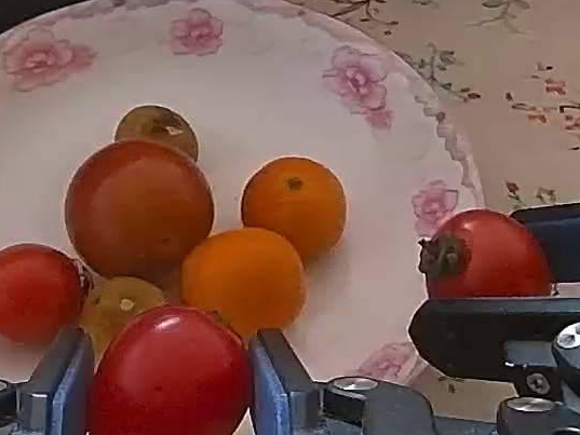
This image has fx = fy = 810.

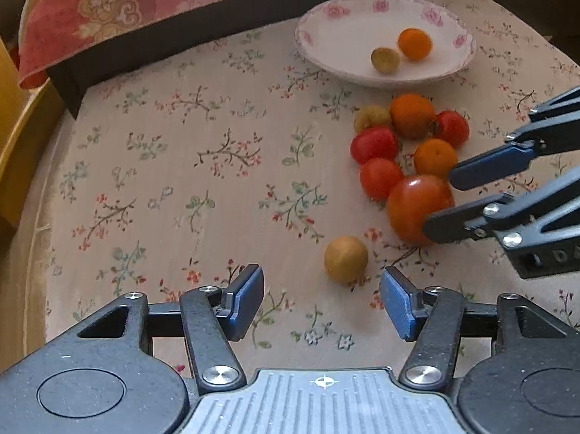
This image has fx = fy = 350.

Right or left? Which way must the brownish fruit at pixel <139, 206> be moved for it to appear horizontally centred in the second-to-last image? right
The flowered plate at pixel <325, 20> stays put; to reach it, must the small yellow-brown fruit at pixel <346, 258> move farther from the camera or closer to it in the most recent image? farther
